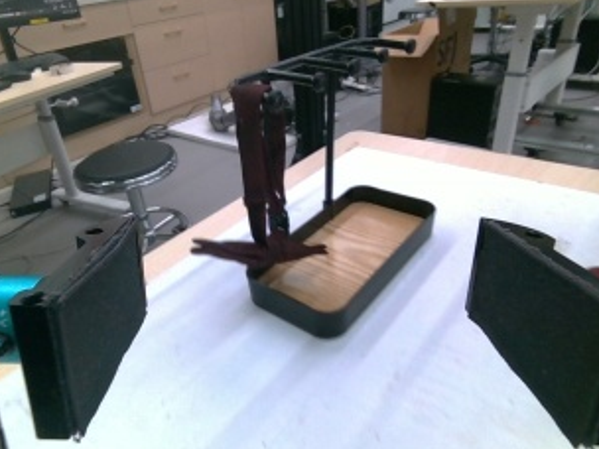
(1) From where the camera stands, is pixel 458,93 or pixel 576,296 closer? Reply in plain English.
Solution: Between pixel 458,93 and pixel 576,296, the one closer to the camera is pixel 576,296.
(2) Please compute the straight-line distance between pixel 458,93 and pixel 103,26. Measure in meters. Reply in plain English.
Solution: The distance of pixel 458,93 from pixel 103,26 is about 1.96 meters.
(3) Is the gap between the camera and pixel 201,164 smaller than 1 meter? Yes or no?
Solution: no
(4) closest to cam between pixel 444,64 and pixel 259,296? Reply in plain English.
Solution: In the comparison between pixel 444,64 and pixel 259,296, the closer to the camera is pixel 259,296.
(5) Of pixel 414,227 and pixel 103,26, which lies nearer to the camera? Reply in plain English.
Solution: Between pixel 414,227 and pixel 103,26, the lens is nearest to pixel 414,227.
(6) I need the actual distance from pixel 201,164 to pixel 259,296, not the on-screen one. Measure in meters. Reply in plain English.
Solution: Measured point to point, pixel 201,164 and pixel 259,296 are 2.01 meters apart.
